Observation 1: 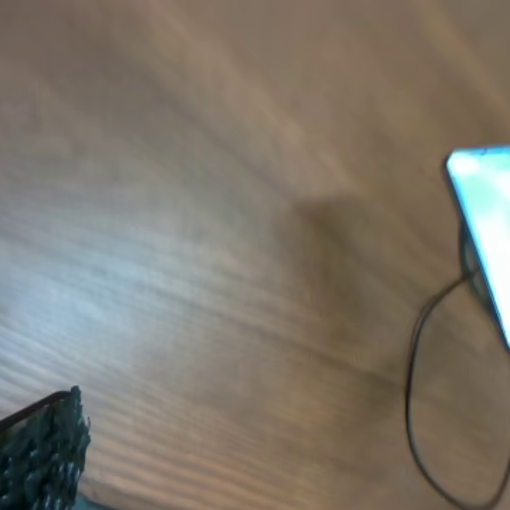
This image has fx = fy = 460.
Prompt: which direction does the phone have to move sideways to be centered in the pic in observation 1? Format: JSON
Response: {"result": "left"}

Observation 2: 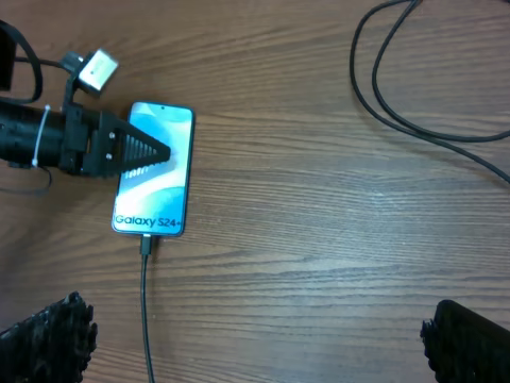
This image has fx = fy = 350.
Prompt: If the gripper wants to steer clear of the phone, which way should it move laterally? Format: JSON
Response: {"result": "right"}

